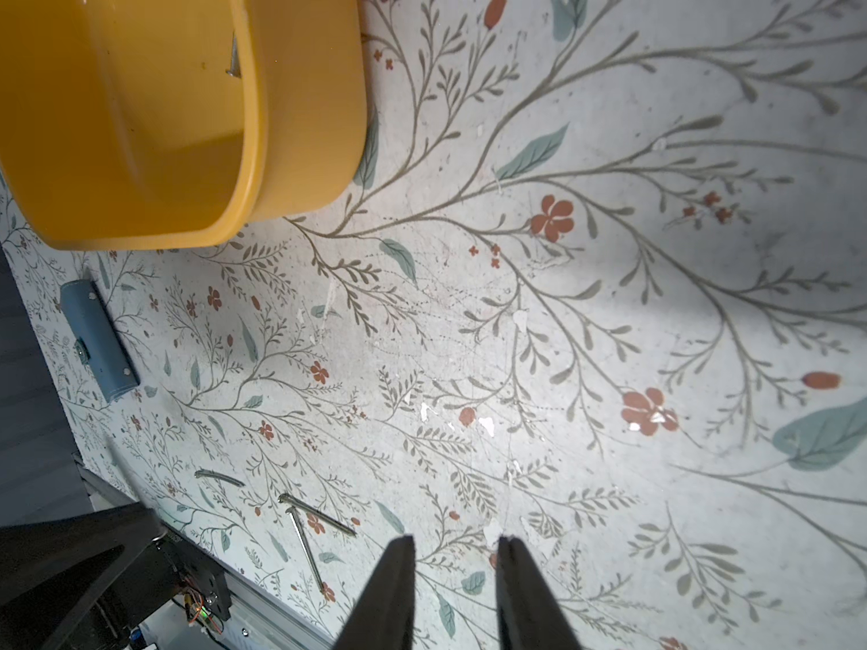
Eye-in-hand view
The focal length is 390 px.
To center the gripper on the flat blue case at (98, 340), go left or right?
left
Align with the box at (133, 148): left or right?
left
how far do the fingers have to go forward to get to the box
Measure in centimeters.
22.3 cm
Still short of the flat blue case after the jaws advance 40 cm straight ahead?
no
Find the gripper-frame vertical offset from the pointing axis to the box. Measure in centimeters.
up: 7.8 cm
